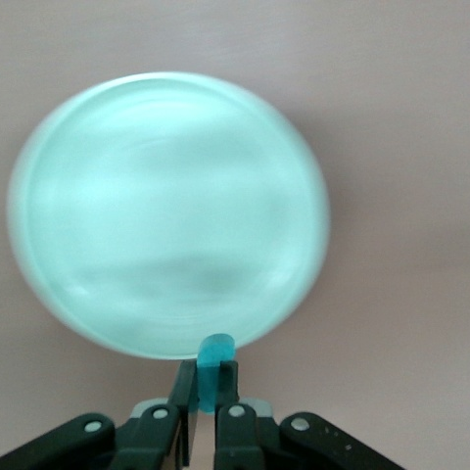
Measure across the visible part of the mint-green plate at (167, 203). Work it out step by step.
Actual span ≈ 19.7 cm
Edges: (168, 72), (168, 357)
Span in the image = 357 - 72 = 285 px
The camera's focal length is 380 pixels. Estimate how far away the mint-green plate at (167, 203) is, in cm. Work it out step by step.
Distance = focal length × actual span / span in the image = 380 × 19.7 / 285 = 26.3 cm
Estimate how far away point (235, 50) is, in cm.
23.5
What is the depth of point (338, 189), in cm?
27.1
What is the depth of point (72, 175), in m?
0.253
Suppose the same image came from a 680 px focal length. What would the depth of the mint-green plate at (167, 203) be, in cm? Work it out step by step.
Distance = focal length × actual span / span in the image = 680 × 19.7 / 285 = 47.0 cm
